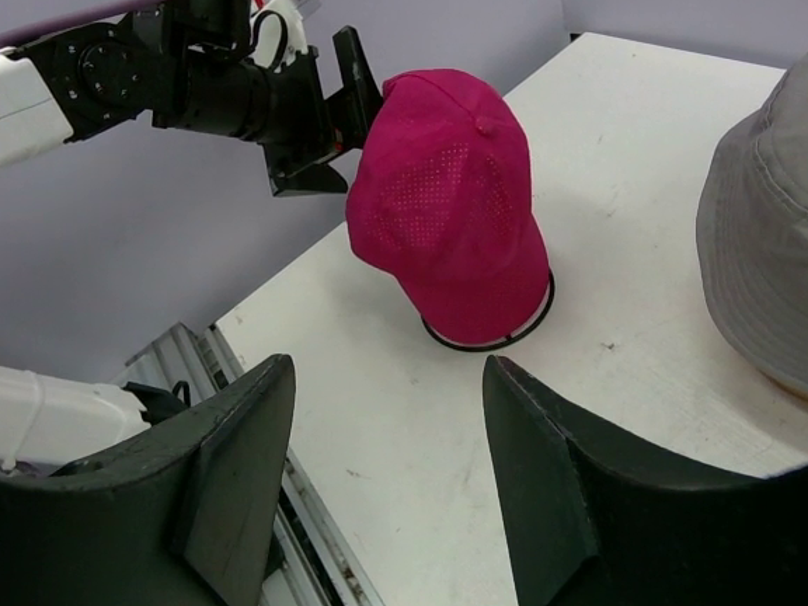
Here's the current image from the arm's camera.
Up or down in the image: which way must the pink cap at (439, 202) move to reach the grey brim?

down

which direction does the pink cap at (439, 202) need to be dragged to reach the grey brim, right or left?

right

On screen, relative to the grey brim, is the grey hat up or down?

up

in this photo, which way does the grey hat have to slide to end up at the pink cap at (439, 202): right or left?

left

